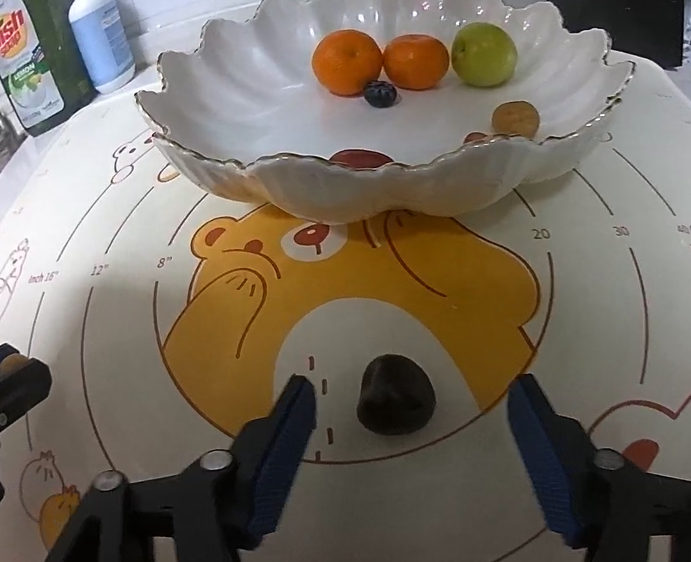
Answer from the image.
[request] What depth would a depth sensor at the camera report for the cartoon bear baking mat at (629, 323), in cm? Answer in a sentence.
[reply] The camera depth at the cartoon bear baking mat at (629, 323) is 13.9 cm.
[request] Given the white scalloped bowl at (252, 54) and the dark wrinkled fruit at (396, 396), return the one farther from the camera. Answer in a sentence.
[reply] Measured from the camera, the farther of the white scalloped bowl at (252, 54) and the dark wrinkled fruit at (396, 396) is the white scalloped bowl.
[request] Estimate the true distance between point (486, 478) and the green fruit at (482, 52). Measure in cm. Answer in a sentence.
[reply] The real-world distance between point (486, 478) and the green fruit at (482, 52) is approximately 24.8 cm.
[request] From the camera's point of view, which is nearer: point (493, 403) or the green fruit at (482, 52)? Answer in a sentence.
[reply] Of point (493, 403) and the green fruit at (482, 52), nearest the camera position is point (493, 403).
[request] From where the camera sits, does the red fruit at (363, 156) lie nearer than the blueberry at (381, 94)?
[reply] yes
